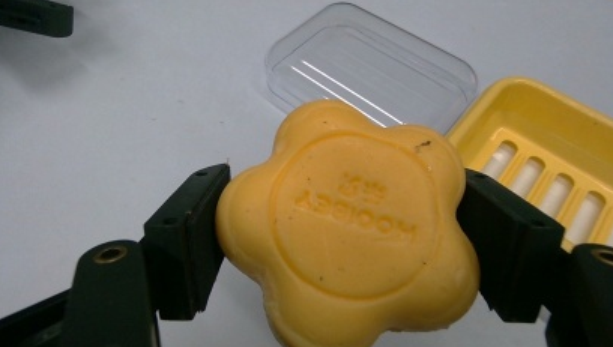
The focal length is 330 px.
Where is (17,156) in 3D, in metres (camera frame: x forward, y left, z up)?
(0.206, 0.183, 0.010)

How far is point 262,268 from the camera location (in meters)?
0.062

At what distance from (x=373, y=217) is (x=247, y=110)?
0.590ft

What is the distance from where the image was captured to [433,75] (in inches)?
9.48

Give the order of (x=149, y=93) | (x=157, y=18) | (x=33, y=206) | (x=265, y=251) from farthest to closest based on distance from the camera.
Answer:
(x=157, y=18)
(x=149, y=93)
(x=33, y=206)
(x=265, y=251)

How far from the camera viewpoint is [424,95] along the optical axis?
0.231 m

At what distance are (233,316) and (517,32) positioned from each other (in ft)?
0.982

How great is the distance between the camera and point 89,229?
0.183 metres

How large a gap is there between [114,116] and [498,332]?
261mm

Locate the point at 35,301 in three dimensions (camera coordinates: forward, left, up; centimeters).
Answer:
(16.4, 13.7, -6.5)

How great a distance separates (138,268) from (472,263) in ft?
0.210

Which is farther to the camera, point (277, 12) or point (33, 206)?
point (277, 12)

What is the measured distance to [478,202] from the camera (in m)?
0.078

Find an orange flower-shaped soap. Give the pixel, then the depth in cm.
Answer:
[347, 235], 6.0 cm

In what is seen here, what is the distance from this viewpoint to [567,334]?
0.061 m

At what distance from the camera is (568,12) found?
27.8cm

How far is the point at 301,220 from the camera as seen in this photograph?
2.41 inches

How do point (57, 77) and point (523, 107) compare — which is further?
point (57, 77)
